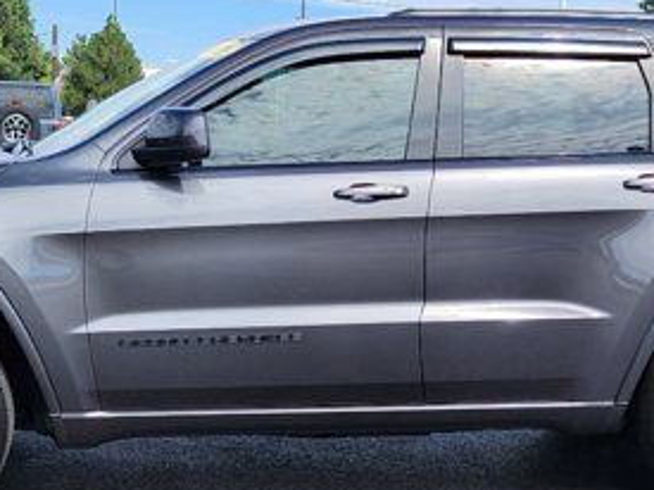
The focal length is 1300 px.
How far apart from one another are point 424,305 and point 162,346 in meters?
0.88

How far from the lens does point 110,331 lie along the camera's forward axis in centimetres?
426

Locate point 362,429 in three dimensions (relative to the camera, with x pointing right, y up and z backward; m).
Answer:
(0.12, -0.63, -4.45)

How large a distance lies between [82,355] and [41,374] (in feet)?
0.48

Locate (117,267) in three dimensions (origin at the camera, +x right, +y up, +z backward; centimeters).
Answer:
(-69, -7, -426)

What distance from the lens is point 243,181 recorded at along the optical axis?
4.33 m

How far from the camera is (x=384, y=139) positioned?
4.43m

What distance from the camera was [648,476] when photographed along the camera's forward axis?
523 cm

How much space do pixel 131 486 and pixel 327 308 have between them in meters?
1.24

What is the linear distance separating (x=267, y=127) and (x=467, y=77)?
71 cm

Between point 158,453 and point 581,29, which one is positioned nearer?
point 581,29

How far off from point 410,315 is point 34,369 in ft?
4.12

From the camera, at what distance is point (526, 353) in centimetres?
439

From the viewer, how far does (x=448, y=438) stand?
227 inches

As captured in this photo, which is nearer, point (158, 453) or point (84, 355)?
point (84, 355)

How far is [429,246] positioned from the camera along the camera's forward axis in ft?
14.2

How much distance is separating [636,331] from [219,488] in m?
1.68

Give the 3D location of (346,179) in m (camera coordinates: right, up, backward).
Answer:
(0.06, 0.22, -4.35)

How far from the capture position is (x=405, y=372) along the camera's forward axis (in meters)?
4.35

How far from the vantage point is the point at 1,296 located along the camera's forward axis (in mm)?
4220
